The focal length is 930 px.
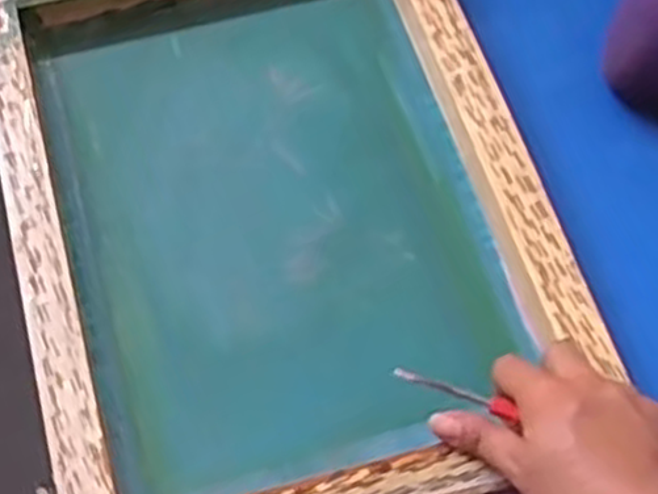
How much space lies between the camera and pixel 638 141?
28.89 inches

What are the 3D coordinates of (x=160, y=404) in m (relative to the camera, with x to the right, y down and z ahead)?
(-0.116, 0.107, 0.639)

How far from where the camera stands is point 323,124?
0.725 meters

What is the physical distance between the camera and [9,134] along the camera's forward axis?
0.663m

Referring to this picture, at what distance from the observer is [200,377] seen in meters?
0.648

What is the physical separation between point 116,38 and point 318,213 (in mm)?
225

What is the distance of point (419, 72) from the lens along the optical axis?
748 millimetres

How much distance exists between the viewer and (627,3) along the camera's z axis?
0.724 meters

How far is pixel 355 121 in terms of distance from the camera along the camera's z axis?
72.7 centimetres

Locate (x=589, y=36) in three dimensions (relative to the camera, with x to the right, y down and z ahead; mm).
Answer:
(199, -165, 741)

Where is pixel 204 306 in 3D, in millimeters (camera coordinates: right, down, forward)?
(-90, 42, 666)

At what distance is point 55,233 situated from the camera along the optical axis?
0.639 m

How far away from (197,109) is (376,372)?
0.802 feet

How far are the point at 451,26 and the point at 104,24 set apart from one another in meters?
0.278

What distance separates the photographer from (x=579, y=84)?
29.46 inches

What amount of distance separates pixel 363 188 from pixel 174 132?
0.153m
